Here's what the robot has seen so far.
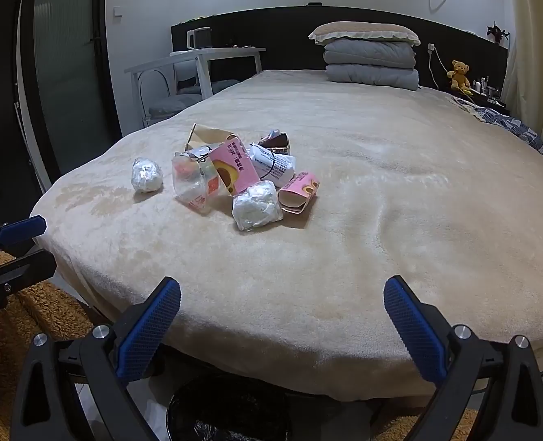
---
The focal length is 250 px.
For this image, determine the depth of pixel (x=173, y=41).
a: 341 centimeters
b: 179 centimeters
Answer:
b
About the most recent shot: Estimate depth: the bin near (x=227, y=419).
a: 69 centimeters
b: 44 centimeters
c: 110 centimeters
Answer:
b
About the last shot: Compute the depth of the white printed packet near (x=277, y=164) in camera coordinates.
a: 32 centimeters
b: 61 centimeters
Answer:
a
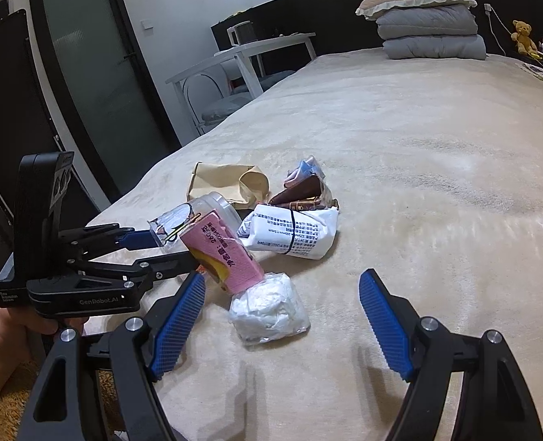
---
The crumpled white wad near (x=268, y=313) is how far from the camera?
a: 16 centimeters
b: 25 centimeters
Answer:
a
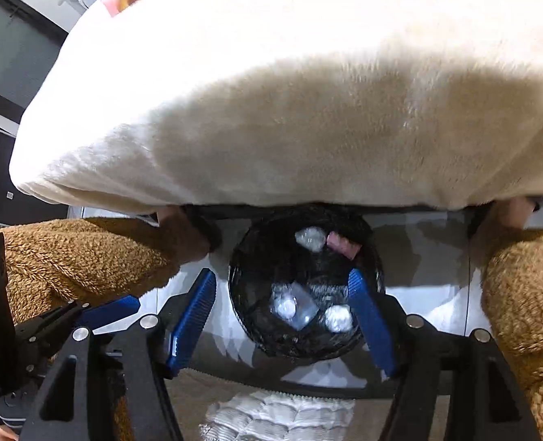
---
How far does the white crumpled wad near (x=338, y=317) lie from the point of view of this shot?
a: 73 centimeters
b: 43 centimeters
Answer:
b
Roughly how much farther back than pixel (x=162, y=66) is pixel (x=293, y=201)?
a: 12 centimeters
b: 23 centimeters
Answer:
a
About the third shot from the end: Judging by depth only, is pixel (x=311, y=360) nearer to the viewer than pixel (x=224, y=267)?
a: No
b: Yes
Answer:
b
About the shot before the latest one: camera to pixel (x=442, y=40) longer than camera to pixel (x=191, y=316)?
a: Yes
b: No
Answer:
a
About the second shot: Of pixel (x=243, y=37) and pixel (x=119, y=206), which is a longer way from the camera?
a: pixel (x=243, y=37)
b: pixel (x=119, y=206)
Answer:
a
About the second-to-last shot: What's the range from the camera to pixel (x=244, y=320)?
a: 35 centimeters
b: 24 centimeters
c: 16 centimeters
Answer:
c
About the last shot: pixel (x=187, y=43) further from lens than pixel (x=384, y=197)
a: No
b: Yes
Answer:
a
